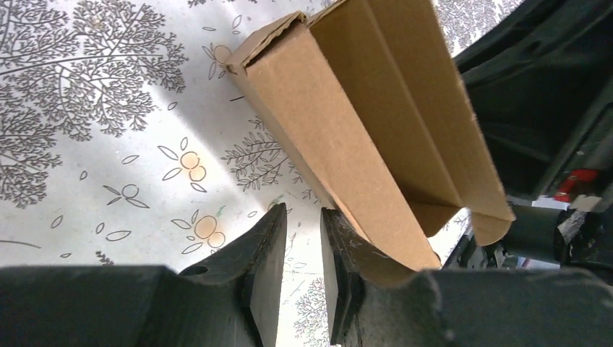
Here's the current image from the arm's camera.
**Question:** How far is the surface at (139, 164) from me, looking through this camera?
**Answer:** 0.147 m

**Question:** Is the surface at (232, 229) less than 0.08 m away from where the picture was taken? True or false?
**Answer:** False

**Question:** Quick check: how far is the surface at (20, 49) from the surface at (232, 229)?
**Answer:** 0.120 m

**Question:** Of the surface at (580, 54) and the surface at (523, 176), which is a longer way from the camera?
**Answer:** The surface at (523, 176)

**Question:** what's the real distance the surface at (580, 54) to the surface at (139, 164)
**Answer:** 0.177 m

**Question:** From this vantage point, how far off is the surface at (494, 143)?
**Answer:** 0.135 m

